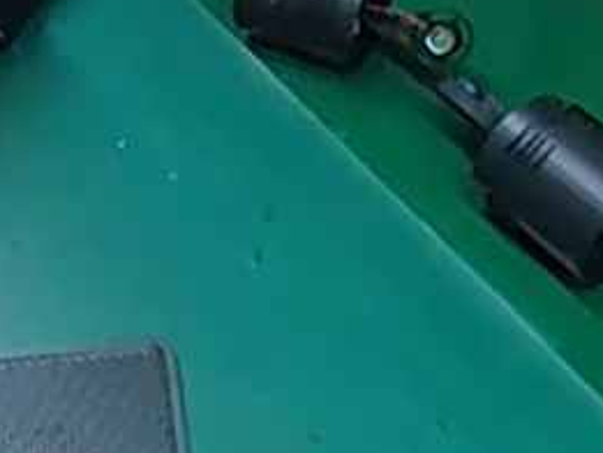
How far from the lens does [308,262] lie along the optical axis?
1.937ft

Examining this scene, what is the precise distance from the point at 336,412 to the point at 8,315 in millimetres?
143

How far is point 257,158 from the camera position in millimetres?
632

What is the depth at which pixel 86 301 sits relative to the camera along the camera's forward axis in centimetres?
56.1

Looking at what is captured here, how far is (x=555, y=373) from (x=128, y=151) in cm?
21.7

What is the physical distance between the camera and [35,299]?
0.56 m

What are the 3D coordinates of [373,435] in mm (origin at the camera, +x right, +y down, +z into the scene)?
(27, 81, 528)

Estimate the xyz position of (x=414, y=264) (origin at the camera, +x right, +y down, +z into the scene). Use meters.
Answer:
(0.048, 0.016, 0.590)

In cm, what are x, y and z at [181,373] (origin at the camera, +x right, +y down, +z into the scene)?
(-4.9, 6.0, 53.7)

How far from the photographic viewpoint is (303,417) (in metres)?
0.53

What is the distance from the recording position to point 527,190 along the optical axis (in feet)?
1.92

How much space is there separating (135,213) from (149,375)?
9.1 cm

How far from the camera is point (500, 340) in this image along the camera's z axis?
1.853ft

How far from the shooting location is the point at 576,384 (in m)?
0.55

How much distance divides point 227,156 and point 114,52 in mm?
96

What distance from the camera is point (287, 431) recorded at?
20.64 inches

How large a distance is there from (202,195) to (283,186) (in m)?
0.04
